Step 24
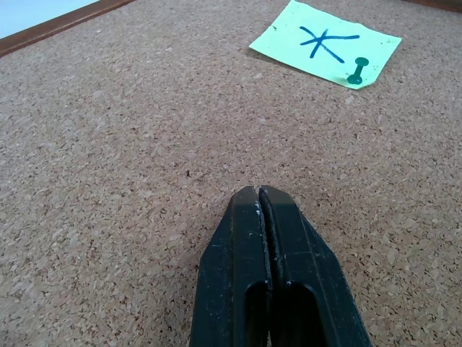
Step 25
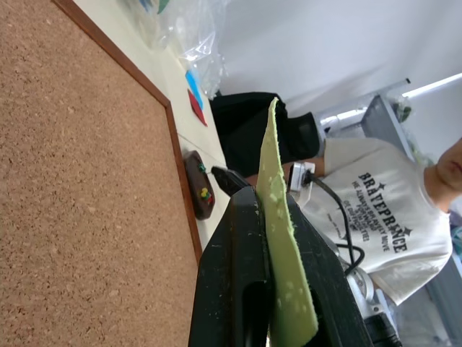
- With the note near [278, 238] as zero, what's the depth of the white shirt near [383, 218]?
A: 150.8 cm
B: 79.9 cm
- B: 79.9 cm
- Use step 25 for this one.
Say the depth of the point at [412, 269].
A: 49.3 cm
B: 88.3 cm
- B: 88.3 cm
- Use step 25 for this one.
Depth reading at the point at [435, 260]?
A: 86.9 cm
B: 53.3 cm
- A: 86.9 cm
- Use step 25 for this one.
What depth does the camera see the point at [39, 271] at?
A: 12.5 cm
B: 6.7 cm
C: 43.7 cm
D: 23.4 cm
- A: 12.5 cm
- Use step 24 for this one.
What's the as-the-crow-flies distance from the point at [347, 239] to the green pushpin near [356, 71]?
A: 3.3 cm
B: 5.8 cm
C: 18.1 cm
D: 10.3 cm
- D: 10.3 cm
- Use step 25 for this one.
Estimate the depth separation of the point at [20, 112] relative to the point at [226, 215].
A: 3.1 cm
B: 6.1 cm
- B: 6.1 cm
